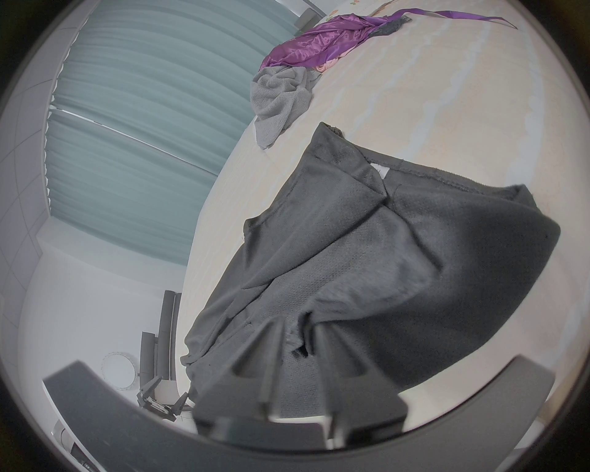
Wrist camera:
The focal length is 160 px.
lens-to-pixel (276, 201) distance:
0.6 feet
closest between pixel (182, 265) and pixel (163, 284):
pixel (163, 284)
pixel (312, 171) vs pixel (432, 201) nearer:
pixel (432, 201)
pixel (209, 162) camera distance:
4.5 feet
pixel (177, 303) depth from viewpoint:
5.8 feet
